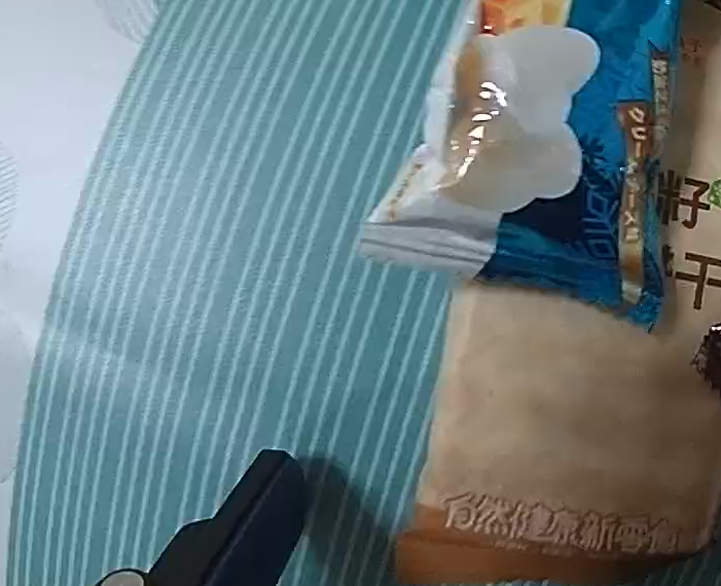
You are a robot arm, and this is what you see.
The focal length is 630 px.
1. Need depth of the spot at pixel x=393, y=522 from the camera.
Looks like 0.12 meters.
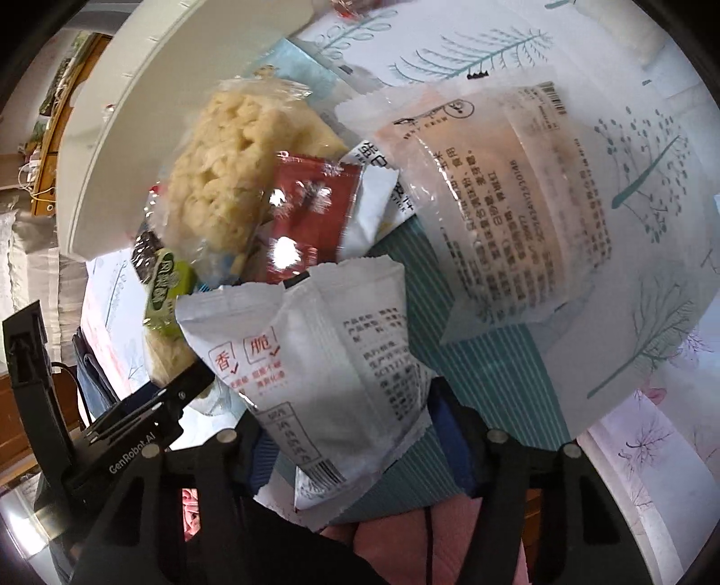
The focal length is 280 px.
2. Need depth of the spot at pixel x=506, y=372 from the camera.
Looks like 0.15 meters.
